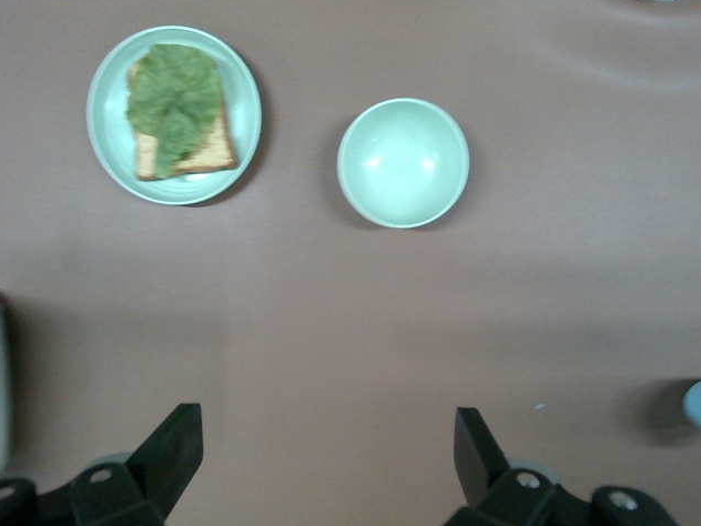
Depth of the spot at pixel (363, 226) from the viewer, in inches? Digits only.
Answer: 20.1
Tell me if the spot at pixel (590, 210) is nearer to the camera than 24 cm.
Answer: No.
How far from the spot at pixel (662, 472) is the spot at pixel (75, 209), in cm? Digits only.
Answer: 78.9
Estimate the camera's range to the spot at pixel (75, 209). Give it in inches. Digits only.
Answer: 20.7
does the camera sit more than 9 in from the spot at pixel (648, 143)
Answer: Yes.
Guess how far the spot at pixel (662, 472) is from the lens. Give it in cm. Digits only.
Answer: 51.8
